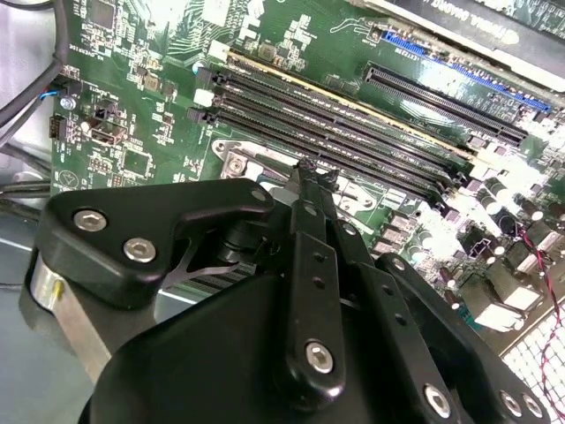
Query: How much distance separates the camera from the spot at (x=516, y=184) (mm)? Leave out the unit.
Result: 201
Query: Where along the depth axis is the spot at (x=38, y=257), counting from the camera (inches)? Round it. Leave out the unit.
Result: 3
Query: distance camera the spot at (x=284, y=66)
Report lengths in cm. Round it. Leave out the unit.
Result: 18
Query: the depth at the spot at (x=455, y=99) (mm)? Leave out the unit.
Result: 174
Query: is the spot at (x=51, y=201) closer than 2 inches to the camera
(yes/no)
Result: No.
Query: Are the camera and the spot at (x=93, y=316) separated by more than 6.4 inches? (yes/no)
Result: No.
